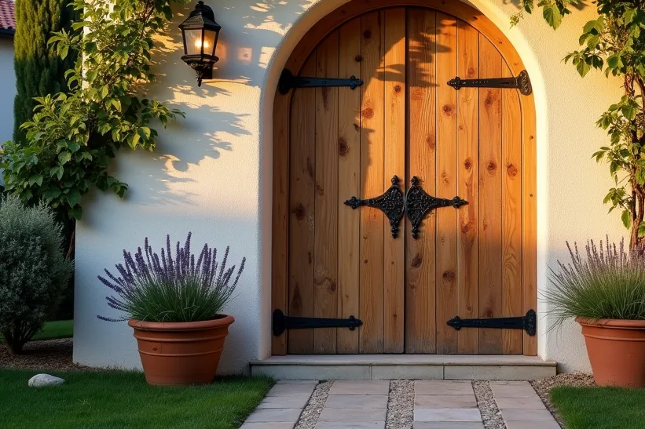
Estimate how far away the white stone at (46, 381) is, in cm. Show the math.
Edges: (27, 383), (63, 379)
True size ≈ 19.9 cm
Size in pixels = √((63 - 27)² + (383 - 379)²) = 36 px
Focal length ≈ 800 px
Distance = focal length × true size / size in pixels = 800 × 19.9 / 36 = 442.2 cm
